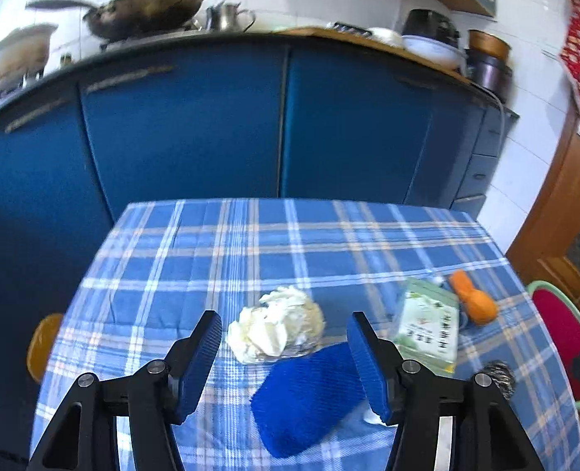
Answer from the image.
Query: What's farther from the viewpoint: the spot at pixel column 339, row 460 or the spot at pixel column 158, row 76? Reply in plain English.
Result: The spot at pixel column 158, row 76 is more distant.
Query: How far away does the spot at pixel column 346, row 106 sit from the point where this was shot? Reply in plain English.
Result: Its depth is about 50.7cm.
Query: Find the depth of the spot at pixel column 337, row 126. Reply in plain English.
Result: Roughly 53.3cm.
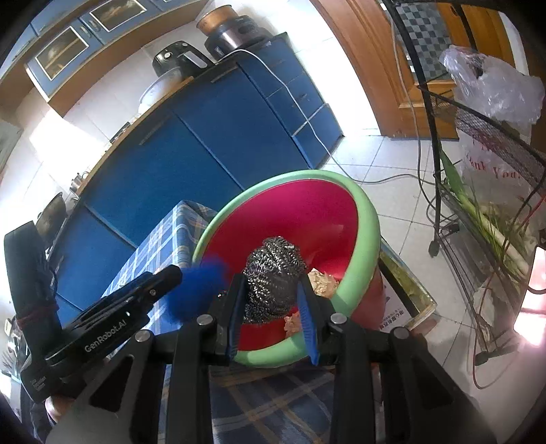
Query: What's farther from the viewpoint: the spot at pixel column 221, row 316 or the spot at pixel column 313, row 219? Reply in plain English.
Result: The spot at pixel column 313, row 219 is more distant.
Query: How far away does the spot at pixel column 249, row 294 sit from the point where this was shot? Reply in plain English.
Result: Its depth is about 12.0cm.
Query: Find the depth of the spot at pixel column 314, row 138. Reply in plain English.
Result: Roughly 108.7cm.
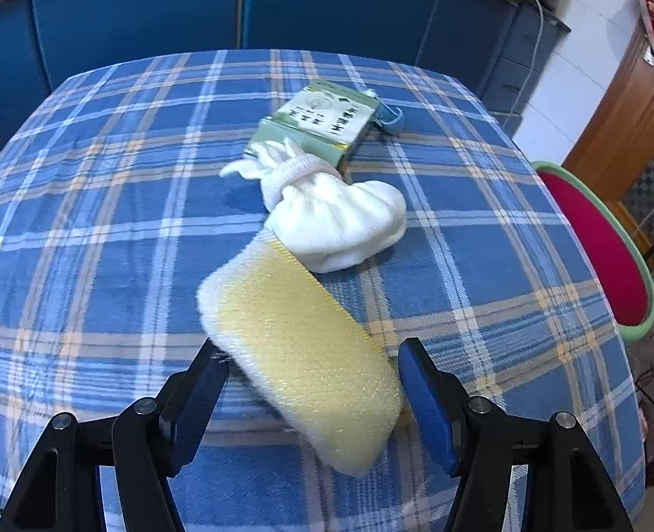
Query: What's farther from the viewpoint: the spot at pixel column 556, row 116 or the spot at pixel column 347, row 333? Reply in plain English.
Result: The spot at pixel column 556, row 116 is more distant.
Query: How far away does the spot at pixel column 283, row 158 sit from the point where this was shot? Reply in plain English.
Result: Its depth is about 14.6cm.
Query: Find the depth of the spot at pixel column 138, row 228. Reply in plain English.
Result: Roughly 15.0cm.
